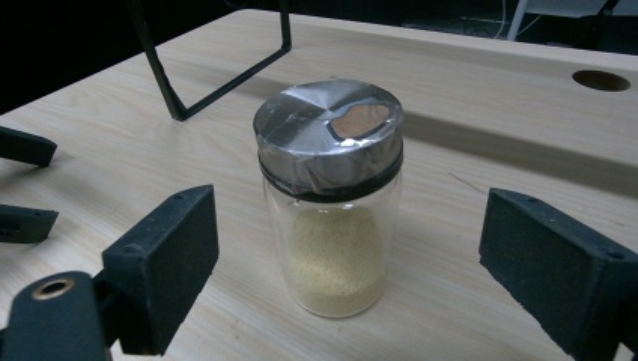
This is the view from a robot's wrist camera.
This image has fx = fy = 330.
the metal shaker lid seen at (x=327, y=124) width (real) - 5 centimetres
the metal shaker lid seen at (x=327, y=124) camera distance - 11 centimetres
